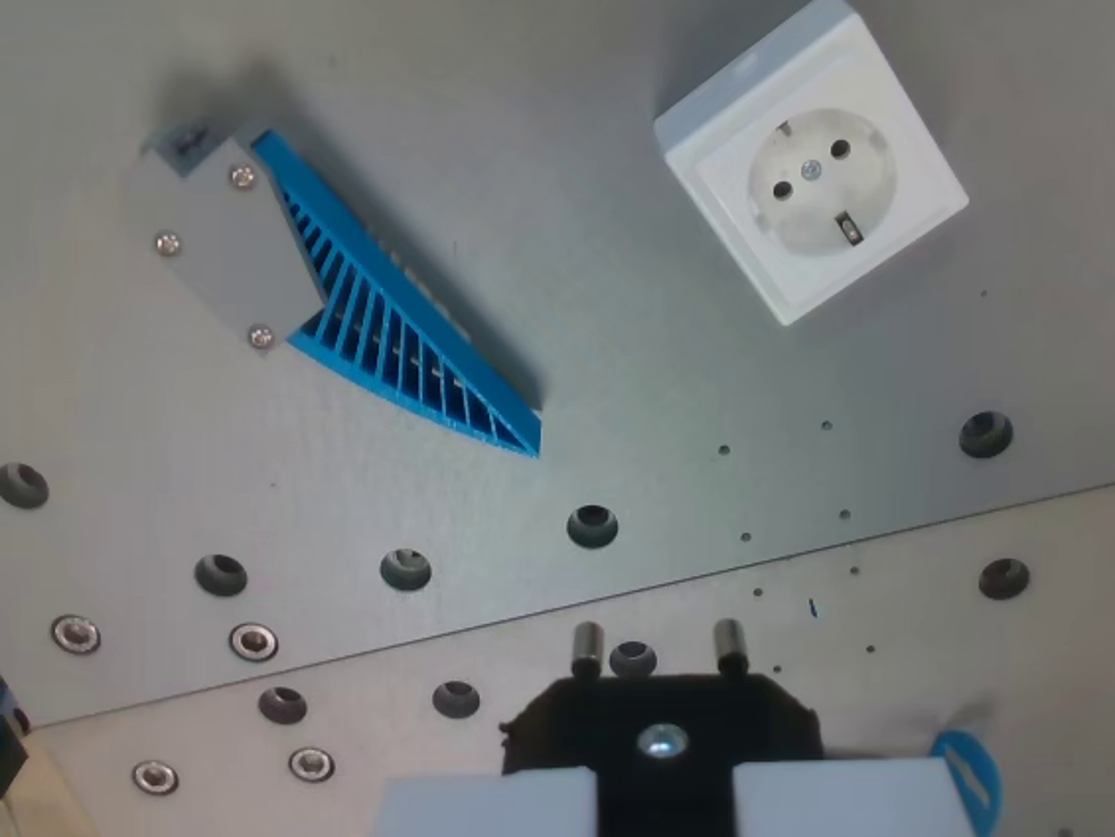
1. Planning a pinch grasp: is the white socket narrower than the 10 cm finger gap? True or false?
true
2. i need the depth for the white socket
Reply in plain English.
The distance from the camera to the white socket is 33.3 cm.
